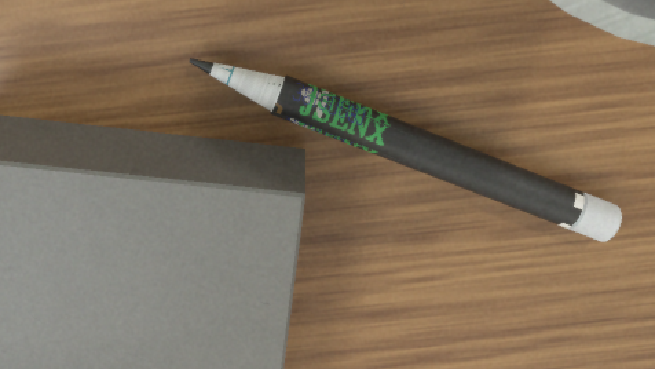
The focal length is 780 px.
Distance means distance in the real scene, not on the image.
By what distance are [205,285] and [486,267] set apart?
87 mm

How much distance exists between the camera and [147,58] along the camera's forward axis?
20.6cm

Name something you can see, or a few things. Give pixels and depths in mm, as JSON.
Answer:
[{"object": "box", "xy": [106, 274], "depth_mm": 188}, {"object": "marker", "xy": [421, 150], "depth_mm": 206}]

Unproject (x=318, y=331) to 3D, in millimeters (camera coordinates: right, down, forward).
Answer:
(-3, 44, 237)

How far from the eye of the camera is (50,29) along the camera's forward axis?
0.666ft

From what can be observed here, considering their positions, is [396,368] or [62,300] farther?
[396,368]

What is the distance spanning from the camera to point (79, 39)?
0.670 ft

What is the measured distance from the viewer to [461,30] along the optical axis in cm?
20.6

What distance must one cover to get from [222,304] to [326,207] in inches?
1.82

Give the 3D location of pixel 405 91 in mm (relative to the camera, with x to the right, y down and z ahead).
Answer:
(21, -25, 212)

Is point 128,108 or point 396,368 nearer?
point 128,108

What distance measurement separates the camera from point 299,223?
0.185m

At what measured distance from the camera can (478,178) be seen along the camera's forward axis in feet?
0.686

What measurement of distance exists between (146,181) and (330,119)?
5.1cm

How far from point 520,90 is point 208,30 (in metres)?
0.086

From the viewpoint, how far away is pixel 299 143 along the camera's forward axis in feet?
0.708

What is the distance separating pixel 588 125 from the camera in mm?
217
